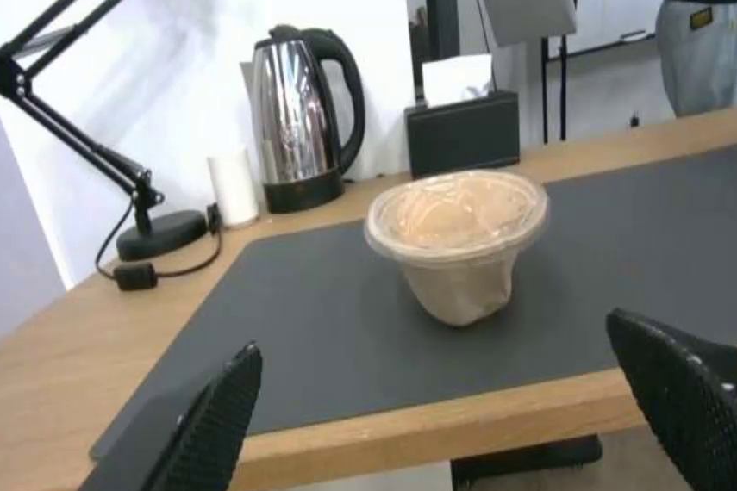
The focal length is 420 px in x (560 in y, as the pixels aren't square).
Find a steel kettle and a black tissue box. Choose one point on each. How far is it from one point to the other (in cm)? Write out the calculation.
Steel kettle: at (306, 161), depth ~ 72.5 cm
Black tissue box: at (470, 133), depth ~ 73.4 cm
Offset in the image plane ~ 28.8 cm
Depth offset = 73.4 - 72.5 = 0.9 cm
Straight-line distance = sqrt(offset in the image plane**2 + depth offset**2) = sqrt(28.8**2 + 0.9**2) = 28.8 cm
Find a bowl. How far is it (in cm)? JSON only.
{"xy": [438, 211], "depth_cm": 42.2}
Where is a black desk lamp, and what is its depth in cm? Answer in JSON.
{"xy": [153, 237], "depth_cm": 67.3}
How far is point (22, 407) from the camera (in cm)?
36.4
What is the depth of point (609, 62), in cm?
263.6
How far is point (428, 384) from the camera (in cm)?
28.8
